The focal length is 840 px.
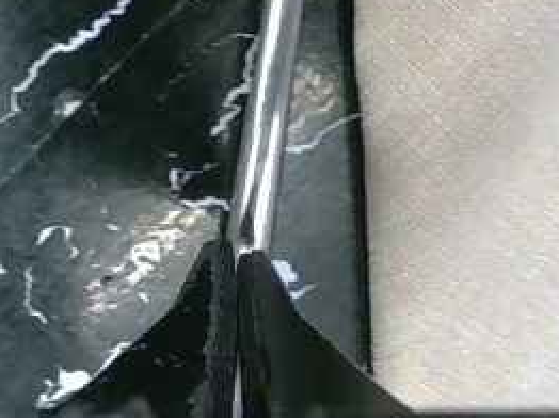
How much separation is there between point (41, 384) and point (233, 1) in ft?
0.296

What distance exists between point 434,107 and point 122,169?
5.8 cm

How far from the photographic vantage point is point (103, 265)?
163mm

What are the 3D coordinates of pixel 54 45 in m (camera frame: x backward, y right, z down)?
(-0.138, -0.038, -0.028)

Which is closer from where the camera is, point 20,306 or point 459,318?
point 20,306

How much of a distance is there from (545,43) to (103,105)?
0.080 meters

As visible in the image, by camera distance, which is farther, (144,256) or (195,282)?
(144,256)

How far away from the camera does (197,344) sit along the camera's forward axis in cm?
9.8

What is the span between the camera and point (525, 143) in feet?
0.534

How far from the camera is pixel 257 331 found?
0.101 meters

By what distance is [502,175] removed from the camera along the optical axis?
0.165 metres

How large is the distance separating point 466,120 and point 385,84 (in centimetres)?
1.8

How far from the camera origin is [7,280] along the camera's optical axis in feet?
0.525

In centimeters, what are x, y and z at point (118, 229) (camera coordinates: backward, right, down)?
(-16.0, -3.1, 0.4)

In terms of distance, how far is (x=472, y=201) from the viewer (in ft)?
0.546

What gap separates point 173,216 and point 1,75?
4.2cm

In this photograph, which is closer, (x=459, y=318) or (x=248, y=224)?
(x=248, y=224)

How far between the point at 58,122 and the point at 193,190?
0.094 feet

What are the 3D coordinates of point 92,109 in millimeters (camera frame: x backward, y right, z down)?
(-146, -33, -18)

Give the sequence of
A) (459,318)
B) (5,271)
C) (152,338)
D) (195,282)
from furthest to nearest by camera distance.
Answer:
1. (459,318)
2. (5,271)
3. (195,282)
4. (152,338)

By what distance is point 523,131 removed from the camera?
0.161 m

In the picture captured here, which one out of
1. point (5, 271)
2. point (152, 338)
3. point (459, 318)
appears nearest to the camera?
point (152, 338)

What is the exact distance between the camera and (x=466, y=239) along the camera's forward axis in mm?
172
